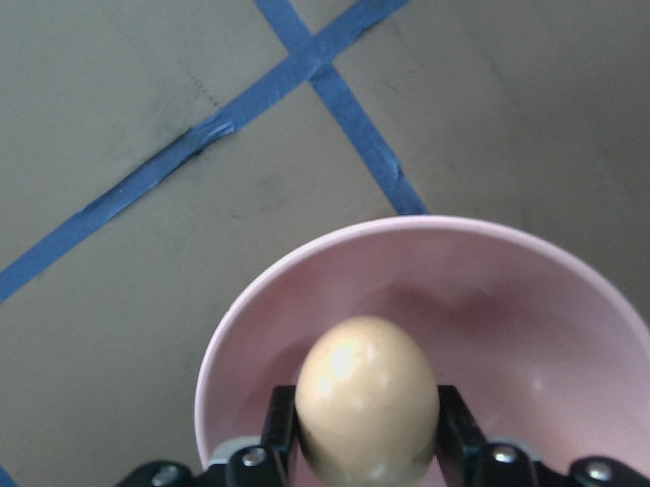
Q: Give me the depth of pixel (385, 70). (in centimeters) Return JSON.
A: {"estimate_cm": 16.3}
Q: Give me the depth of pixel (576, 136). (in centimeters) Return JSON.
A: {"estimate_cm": 16.1}
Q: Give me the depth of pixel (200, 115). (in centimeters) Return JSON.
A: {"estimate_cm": 17.5}
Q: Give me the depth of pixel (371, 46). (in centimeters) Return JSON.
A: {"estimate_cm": 16.2}
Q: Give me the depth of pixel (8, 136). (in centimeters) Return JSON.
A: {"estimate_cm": 18.6}
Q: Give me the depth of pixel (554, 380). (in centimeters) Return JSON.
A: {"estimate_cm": 15.7}
